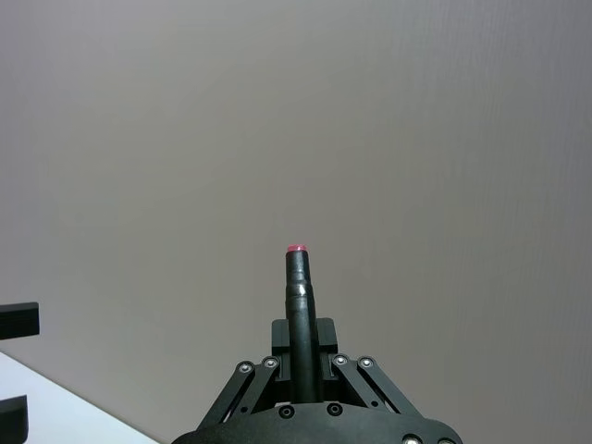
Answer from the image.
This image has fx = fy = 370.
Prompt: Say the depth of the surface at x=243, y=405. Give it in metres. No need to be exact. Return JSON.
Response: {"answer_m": 0.12}

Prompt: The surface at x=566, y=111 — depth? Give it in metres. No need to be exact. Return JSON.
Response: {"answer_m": 0.22}

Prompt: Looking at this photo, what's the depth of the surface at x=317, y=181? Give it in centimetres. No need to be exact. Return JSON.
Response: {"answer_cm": 30}

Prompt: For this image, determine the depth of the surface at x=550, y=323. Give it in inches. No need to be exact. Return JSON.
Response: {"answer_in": 9}

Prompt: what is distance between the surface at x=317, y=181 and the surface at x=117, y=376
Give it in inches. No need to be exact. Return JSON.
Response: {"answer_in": 13}

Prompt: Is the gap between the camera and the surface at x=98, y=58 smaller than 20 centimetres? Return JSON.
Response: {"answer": false}

